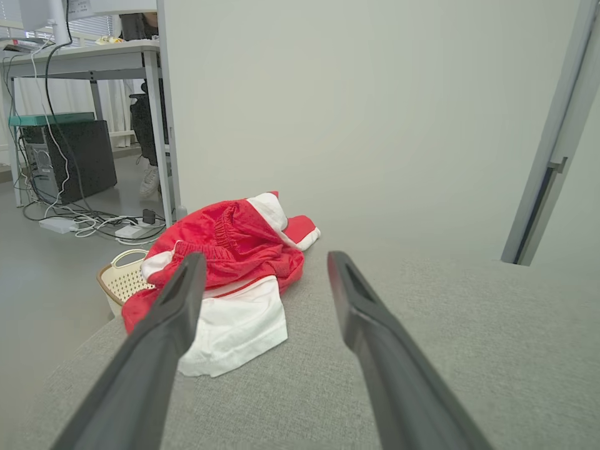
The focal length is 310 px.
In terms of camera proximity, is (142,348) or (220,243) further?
(220,243)

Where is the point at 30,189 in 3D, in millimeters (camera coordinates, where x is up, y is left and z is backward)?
(221, 1645, -1715)

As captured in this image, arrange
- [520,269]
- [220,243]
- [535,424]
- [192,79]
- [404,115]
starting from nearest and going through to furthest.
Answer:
1. [535,424]
2. [220,243]
3. [520,269]
4. [404,115]
5. [192,79]

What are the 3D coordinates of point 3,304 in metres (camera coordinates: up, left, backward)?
(-0.275, 1.037, -0.948)

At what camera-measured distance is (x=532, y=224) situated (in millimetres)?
752

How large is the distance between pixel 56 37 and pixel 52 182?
84.6cm

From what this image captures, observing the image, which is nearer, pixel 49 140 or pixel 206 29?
pixel 206 29

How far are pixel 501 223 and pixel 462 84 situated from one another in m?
0.337

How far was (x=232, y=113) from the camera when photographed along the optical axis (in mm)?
885

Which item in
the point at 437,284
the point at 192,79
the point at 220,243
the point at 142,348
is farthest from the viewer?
the point at 192,79

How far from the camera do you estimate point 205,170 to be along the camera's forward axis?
97.6 cm

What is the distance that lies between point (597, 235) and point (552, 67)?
375mm

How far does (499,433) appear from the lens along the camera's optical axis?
0.219m

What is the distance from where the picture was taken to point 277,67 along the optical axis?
0.807m

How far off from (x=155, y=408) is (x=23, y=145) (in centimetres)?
224.6

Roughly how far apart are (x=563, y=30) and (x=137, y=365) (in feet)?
2.906

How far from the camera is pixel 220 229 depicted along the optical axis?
0.343 metres

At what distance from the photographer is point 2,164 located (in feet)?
7.433

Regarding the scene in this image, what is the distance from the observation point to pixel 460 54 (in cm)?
68.6

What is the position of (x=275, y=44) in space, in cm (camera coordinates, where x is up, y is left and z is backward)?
(46.0, 6.2, -79.1)

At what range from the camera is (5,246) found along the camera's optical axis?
1307 mm

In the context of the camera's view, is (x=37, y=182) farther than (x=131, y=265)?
Yes

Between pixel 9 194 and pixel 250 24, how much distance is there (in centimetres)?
226.3
